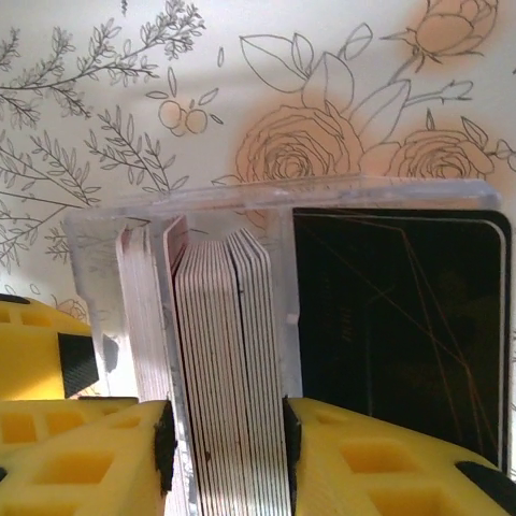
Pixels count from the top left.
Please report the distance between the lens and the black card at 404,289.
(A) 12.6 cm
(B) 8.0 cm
(B)

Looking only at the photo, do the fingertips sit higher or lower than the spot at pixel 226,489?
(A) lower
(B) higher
(B)

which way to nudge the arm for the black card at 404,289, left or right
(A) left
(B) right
(B)

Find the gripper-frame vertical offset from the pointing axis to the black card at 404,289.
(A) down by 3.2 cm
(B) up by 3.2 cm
(B)

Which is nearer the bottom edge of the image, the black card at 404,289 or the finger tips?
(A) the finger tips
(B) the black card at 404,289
(A)

